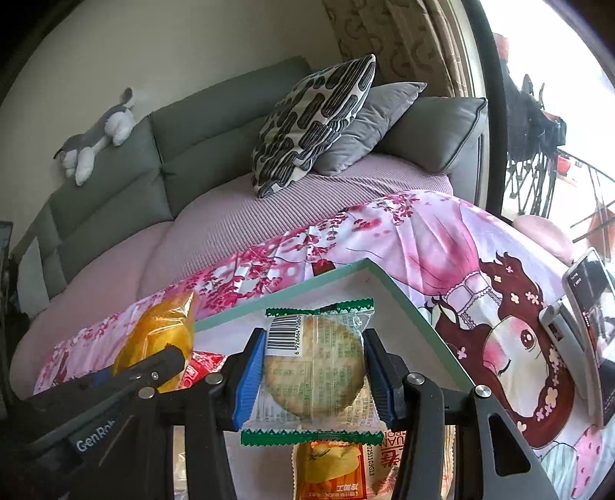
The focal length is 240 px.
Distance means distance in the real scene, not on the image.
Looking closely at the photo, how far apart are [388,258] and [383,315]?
9.1cm

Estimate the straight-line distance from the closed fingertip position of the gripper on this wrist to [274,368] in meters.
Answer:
0.04

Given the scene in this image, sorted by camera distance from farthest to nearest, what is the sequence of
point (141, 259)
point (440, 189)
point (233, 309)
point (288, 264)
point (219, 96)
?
point (219, 96)
point (141, 259)
point (440, 189)
point (288, 264)
point (233, 309)

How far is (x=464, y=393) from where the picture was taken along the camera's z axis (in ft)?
0.22

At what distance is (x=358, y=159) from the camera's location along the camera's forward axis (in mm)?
536

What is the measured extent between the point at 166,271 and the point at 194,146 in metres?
0.67

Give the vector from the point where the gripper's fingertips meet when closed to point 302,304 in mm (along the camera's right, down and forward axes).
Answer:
(-11, -2, 119)

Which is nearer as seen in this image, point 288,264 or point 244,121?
point 288,264

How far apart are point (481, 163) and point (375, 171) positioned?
0.36 m

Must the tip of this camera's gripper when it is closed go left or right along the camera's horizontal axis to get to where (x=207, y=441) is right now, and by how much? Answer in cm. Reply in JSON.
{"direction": "left", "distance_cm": 2.9}

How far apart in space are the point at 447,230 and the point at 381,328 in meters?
0.18

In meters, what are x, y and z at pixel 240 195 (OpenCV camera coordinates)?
(-0.182, -0.192, 0.559)

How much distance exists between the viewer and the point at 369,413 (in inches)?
3.40

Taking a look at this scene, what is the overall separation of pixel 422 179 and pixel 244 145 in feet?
2.18

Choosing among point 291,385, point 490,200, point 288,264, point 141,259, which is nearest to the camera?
point 291,385

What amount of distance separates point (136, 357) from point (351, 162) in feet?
1.81

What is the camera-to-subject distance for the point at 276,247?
0.36 meters

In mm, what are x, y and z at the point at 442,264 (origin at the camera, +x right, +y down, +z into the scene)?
(150, -8, 242)

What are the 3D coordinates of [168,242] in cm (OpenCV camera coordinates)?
(-37.0, -7.6, 52.8)

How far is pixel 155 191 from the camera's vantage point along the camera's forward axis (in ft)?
2.60

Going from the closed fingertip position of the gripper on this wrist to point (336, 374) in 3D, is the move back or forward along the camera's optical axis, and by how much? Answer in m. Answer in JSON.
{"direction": "back", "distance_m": 0.034}

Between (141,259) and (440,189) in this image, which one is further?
(141,259)

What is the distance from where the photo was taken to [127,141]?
69.4 cm

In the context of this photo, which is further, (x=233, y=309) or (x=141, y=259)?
(x=141, y=259)

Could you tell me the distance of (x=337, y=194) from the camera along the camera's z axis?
455 millimetres

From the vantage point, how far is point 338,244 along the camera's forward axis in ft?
1.07

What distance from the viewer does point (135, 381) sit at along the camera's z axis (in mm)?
66
